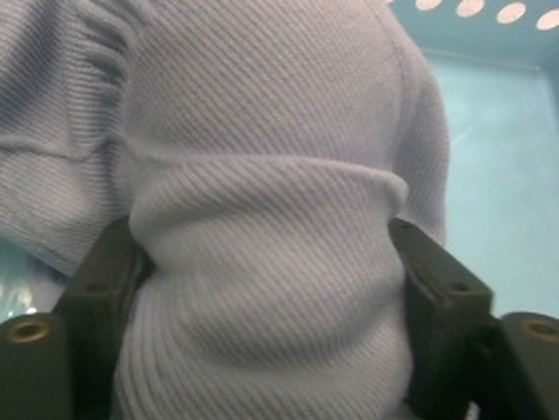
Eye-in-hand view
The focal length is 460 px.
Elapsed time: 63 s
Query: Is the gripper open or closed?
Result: Open, around the fabric
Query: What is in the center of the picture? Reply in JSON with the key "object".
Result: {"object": "ribbed fabric"}
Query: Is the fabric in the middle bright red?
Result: No, the fabric is a pale greyish blue.
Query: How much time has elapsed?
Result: 63 seconds
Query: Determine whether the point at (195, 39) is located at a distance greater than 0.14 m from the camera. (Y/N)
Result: N
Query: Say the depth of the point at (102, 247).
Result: Roughly 0.076 m from the viewpoint.
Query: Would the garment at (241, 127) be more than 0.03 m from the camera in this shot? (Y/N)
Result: Y
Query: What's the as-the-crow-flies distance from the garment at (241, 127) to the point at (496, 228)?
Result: Around 0.127 m, point to point.
